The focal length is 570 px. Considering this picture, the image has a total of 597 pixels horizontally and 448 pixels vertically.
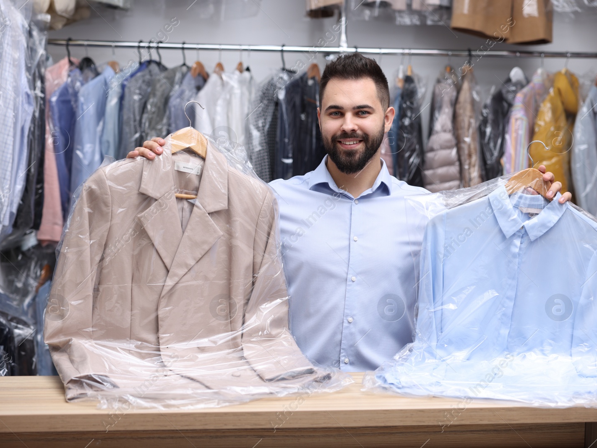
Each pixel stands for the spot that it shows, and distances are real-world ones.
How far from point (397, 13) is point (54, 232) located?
198 centimetres

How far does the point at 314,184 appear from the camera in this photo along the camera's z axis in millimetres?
1824

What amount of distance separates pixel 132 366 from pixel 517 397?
893mm

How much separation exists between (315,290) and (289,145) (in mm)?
1091

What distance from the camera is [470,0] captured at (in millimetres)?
2786

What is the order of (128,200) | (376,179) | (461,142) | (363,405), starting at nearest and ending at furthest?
(363,405), (128,200), (376,179), (461,142)

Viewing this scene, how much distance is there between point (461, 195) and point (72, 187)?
1.84 meters

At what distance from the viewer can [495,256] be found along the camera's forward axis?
1541mm

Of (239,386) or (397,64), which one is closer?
(239,386)

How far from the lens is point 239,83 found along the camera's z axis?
279cm

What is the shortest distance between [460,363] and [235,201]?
719mm

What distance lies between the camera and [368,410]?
123cm

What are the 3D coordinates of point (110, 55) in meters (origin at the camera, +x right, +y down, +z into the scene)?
(-1.03, -0.92, 3.14)

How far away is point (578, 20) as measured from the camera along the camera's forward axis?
10.1 feet

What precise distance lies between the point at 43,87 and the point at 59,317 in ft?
5.11

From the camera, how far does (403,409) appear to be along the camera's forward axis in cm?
124

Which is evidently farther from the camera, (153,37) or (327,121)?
(153,37)

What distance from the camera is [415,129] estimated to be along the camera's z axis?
110 inches

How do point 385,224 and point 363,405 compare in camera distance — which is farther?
point 385,224

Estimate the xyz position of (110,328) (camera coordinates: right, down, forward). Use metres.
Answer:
(-0.47, 0.26, 1.42)

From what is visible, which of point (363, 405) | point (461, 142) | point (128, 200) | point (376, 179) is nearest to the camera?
point (363, 405)

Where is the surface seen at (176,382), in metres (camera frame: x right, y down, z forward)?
(-0.27, 0.36, 1.29)

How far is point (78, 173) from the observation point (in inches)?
104
